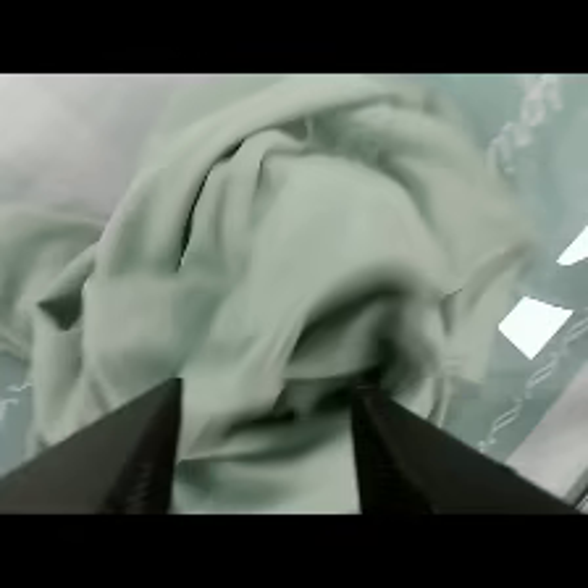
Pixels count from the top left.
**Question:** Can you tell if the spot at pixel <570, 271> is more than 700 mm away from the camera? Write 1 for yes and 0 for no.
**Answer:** 0

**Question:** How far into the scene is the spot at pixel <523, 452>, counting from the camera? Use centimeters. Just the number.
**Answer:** 38.0

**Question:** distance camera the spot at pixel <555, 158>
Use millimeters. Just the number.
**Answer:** 361

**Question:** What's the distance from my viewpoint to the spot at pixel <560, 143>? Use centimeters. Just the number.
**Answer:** 36.1

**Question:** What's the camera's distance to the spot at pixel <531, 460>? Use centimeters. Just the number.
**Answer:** 38.1

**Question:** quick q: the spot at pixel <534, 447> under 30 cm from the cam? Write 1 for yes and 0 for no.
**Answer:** 0

